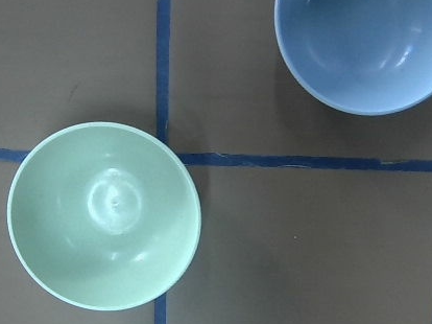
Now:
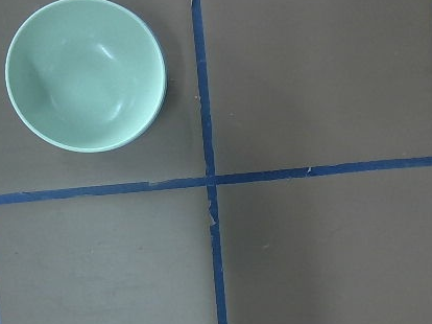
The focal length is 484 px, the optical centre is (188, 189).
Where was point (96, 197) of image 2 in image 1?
[312, 170]
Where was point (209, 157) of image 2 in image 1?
out of view
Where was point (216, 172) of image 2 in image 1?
out of view
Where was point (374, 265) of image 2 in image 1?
out of view
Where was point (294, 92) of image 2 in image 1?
out of view
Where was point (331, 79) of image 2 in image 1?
out of view
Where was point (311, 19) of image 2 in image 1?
out of view
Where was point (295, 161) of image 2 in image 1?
out of view
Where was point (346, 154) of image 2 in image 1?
out of view
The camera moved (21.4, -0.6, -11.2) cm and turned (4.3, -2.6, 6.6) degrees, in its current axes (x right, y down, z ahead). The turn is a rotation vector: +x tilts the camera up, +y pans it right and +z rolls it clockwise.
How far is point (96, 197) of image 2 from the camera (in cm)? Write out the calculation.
Match in image 1: (312, 170)
Lens distortion: small
With the camera's turn undone = (312, 170) rotated by (-4.3, 2.6, -6.6) degrees = (335, 191)
Parallax in x = 335 - 96 = 239 px
Pixels from centre = 335 - 188 = 147 px
Depth = (focal length · move right - pixels from centre · move ahead) / parallax = (484 · 21.4 - 147 · (-11.2)) / 239 = (10357.6 - (-1646.4)) / 239 = 12004 / 239 = 50.2 cm
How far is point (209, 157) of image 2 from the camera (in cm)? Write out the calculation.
Match in image 1: out of view, so can't triangulate
Depth by eye ≈ 49.7 cm
